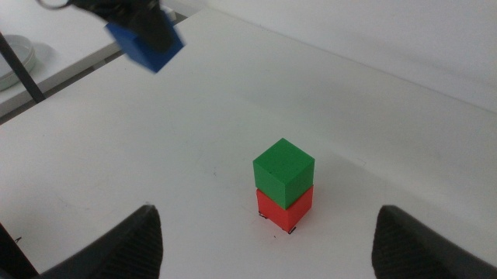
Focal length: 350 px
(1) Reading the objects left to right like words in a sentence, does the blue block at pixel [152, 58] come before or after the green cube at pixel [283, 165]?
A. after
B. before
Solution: B. before
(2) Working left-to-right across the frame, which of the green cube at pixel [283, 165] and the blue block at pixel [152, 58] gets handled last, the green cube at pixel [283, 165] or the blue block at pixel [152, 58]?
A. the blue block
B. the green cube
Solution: B. the green cube
